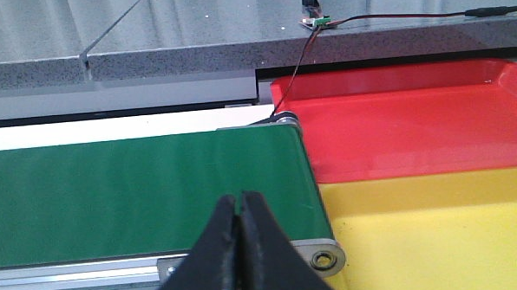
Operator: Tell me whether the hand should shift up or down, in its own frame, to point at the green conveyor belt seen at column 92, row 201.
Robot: Down.
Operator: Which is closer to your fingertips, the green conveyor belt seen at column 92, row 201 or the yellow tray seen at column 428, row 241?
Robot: The green conveyor belt.
